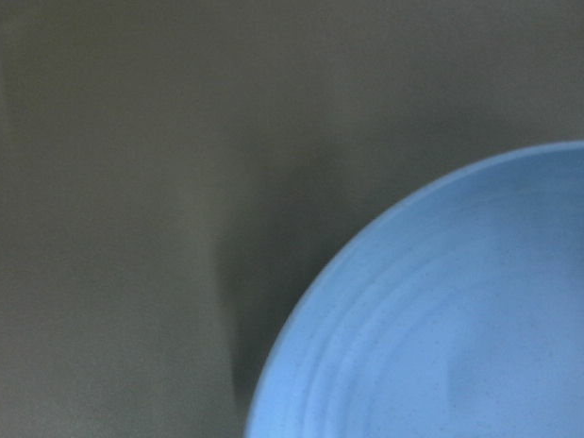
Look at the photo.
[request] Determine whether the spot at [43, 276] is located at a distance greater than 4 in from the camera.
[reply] yep
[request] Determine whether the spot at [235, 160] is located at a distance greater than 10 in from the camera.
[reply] nope
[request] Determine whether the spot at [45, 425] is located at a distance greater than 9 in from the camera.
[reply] nope
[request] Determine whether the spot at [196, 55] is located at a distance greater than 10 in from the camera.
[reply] nope
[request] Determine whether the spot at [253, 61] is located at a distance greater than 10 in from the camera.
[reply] nope
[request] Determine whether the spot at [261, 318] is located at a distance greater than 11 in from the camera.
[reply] nope
